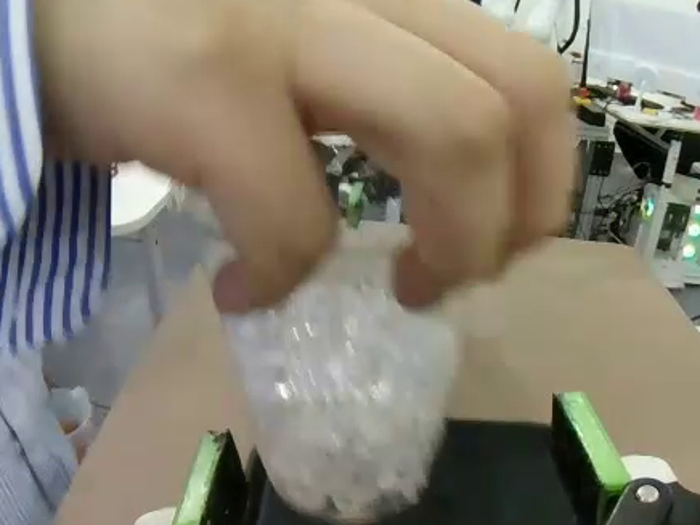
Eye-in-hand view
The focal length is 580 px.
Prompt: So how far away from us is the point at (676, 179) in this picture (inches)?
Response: Roughly 96.1 inches

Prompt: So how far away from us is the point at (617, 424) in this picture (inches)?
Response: Roughly 17.7 inches

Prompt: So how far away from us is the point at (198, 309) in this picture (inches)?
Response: Roughly 22.8 inches

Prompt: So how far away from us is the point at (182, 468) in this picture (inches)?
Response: Roughly 15.4 inches

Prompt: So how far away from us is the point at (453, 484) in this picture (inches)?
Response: Roughly 15.5 inches

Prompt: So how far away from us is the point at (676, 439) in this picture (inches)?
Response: Roughly 17.0 inches

